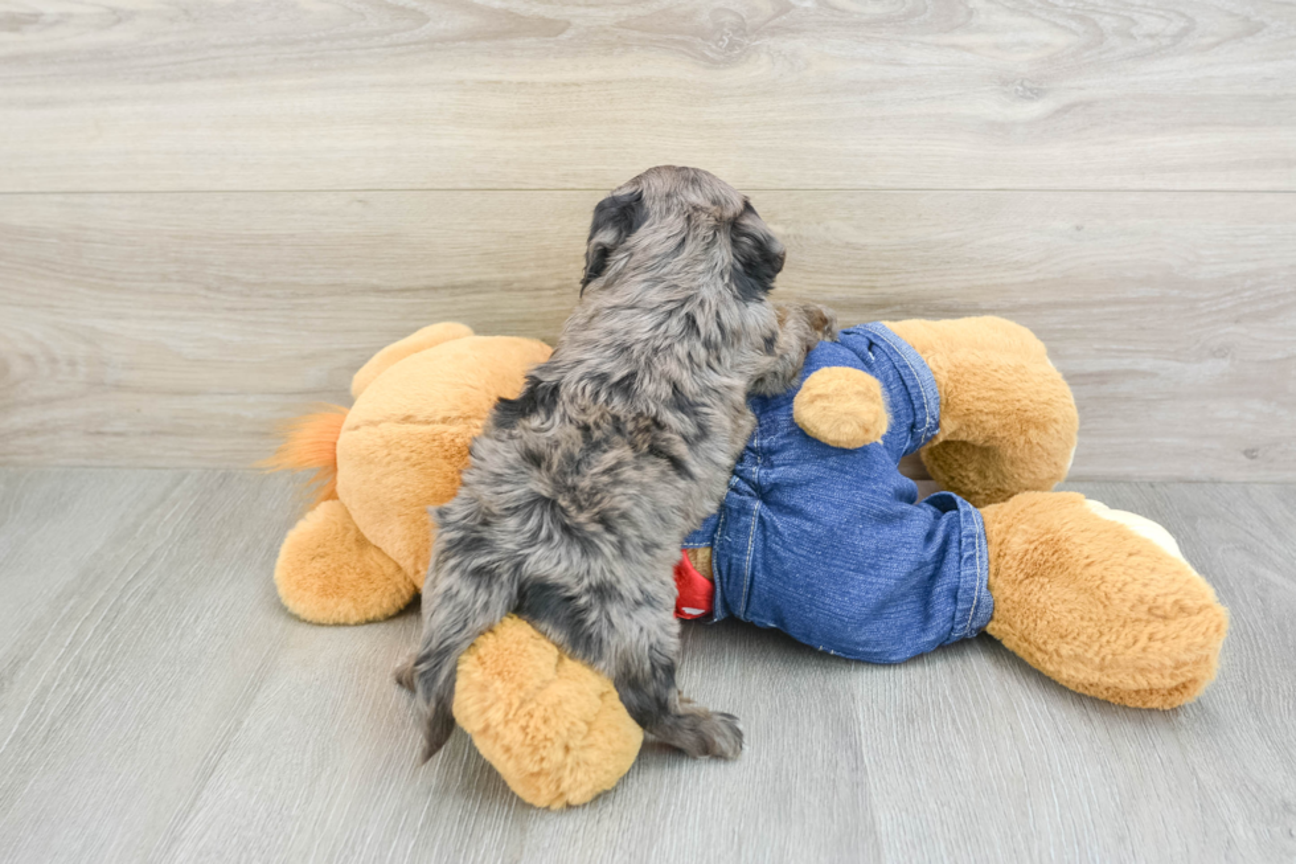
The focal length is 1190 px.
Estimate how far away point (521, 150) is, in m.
0.664
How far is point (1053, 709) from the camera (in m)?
0.551
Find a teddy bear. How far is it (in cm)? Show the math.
Location: (778, 529)
Endpoints: (295, 529), (1174, 543)
Size in the image = sqrt((1174 - 295)**2 + (543 - 529)**2) = 879 px
True size ~ 42.0 cm
Distance from the camera = focal length * true size / size in the image = 1190 * 42.0 / 879 = 56.9 cm
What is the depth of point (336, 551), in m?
0.634
